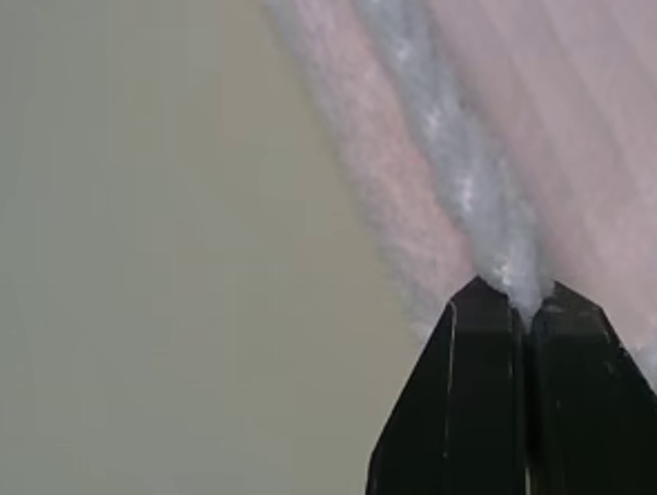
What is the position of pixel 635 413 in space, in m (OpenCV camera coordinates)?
(0.033, 0.018, 0.090)

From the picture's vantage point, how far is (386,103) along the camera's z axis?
15.1cm

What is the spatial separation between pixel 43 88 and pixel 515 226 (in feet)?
0.316

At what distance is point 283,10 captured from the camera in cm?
16.8

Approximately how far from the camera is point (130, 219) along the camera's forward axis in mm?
160

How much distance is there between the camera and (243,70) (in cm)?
16.9

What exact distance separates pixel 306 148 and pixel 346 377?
0.043 m

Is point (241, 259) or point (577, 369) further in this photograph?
point (241, 259)

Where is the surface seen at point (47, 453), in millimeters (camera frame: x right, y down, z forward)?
(-45, 33, 147)

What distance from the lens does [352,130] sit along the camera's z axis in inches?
6.20

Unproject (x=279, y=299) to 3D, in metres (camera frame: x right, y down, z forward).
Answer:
(-0.008, 0.009, 0.153)

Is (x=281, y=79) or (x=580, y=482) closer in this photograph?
(x=580, y=482)

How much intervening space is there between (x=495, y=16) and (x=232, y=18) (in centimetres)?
5.2

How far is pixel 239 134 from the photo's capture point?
0.541 feet

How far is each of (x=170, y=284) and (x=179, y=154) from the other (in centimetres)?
2.5

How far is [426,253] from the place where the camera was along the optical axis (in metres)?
0.144

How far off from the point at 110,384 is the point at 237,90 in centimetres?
5.9

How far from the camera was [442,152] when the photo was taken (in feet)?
0.445

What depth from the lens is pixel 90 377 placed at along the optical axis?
15.1cm
